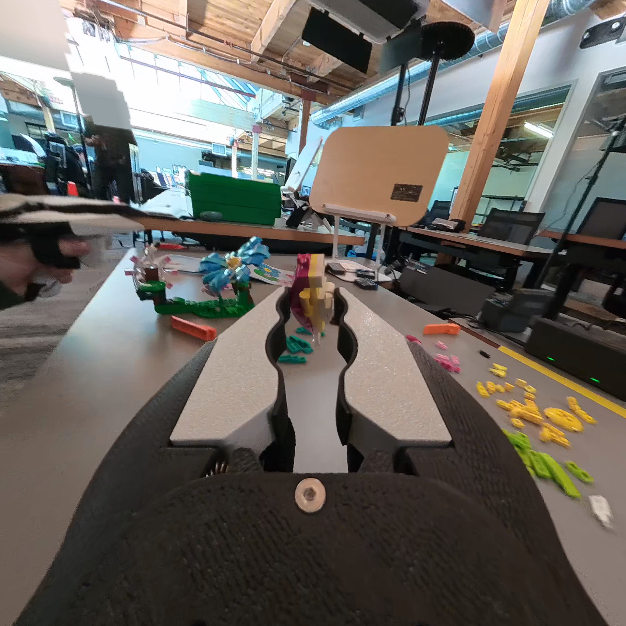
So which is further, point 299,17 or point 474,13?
point 299,17
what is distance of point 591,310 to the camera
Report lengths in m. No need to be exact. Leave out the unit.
2.3
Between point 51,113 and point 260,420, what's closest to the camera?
point 260,420
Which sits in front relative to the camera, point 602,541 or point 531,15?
point 602,541
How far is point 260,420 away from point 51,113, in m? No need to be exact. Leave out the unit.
7.4
